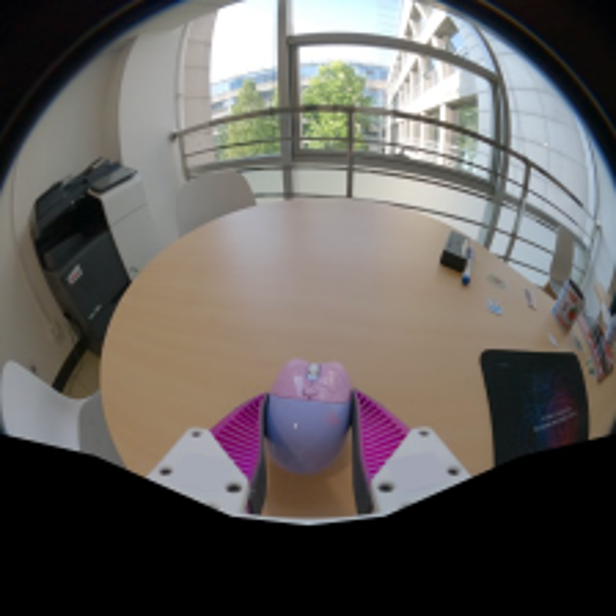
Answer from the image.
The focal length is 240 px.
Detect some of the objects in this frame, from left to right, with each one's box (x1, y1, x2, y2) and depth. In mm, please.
- white chair: [176, 170, 256, 236], 909 mm
- black box: [440, 231, 468, 272], 369 mm

